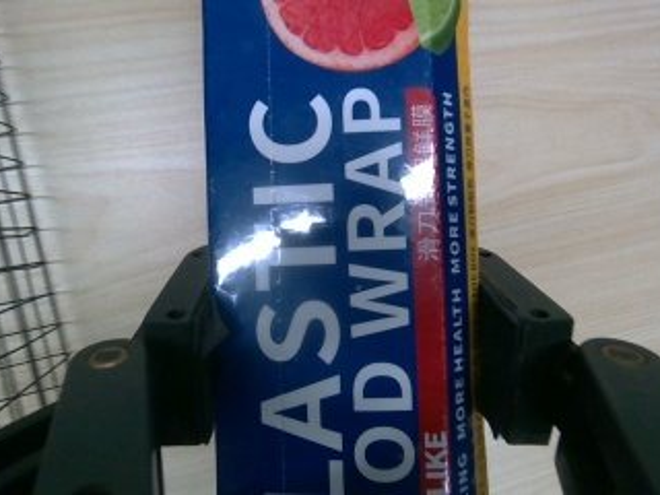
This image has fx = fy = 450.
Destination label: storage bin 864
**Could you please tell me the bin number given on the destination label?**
Bin 864

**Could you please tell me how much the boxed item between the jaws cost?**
I'm sorry, but the photo doesn't show what it cost.

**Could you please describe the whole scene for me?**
A blue box of plastic food wrap, with a citrus fruit printed on it, sits between the two black jaws of a gripper. Behind it is a pale surface with a wood-grain look. Part of a dark wire grid can be seen along the left edge.

**How far do you reckon the plastic food wrap box @ x=337, y=248 is from the spot at x=279, y=27 in centimeters?**
Estimated: 4.2 cm.

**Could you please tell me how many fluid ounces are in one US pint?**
There are 16 US fluid ounces in one US pint.

**Find the depth of the spot at x=38, y=320. Give it in centimeters.**
About 17.4 cm from the camera.

**Which object, the plastic food wrap box @ x=337, y=248 or the spot at x=50, y=170, has more distance to the camera?**
the spot at x=50, y=170

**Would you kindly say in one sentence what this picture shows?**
The picture shows a blue food wrap box between black gripper jaws, above a light wood-grain surface.

**What's the distance from my viewpoint to the spot at x=279, y=27 in centimeters?**
Maybe 8.1 cm.

